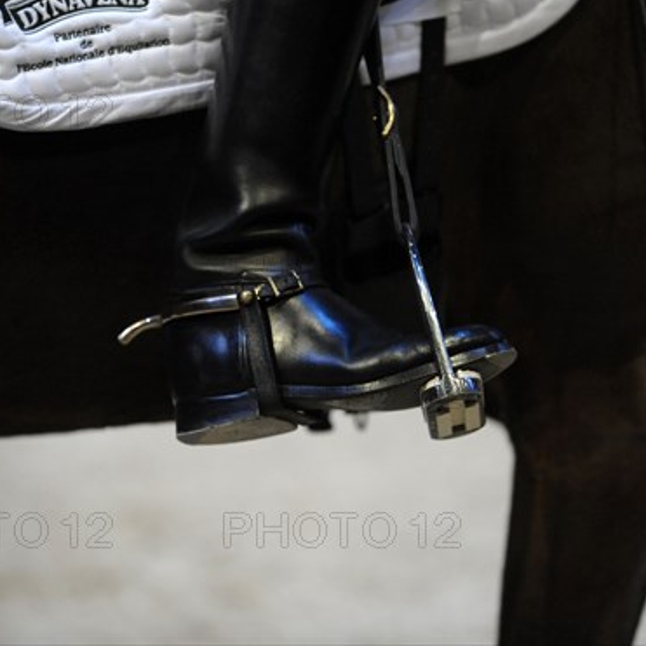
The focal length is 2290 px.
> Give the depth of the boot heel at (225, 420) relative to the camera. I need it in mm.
1805 mm
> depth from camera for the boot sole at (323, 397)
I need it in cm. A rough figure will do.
179 cm
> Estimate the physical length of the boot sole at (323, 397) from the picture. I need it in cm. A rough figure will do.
27 cm
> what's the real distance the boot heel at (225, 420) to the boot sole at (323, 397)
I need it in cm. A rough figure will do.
8 cm
